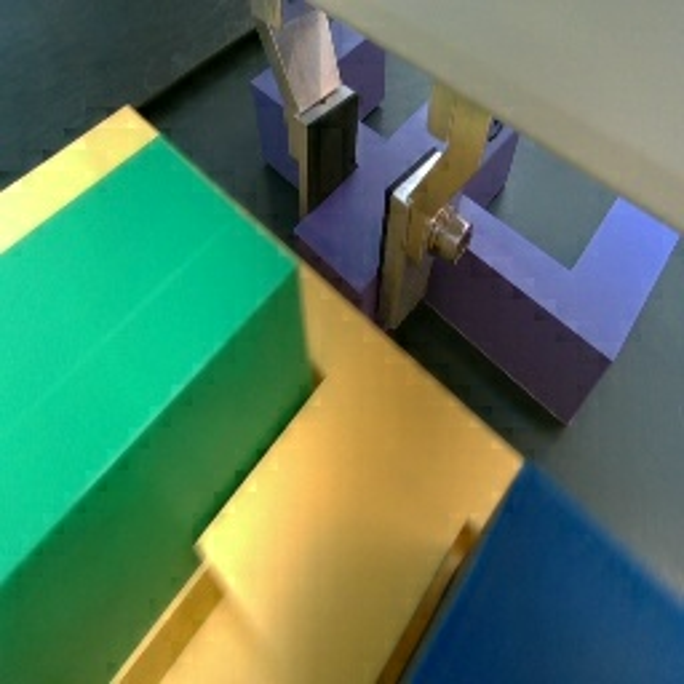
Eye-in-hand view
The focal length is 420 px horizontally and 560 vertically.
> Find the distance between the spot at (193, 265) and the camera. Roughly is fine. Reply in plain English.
Looking through the camera, the spot at (193, 265) is about 6 centimeters away.
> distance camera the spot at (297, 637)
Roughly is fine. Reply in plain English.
The estimated depth of the spot at (297, 637) from the camera is 7 centimeters.
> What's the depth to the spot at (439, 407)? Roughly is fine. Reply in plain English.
The depth of the spot at (439, 407) is 8 centimeters.
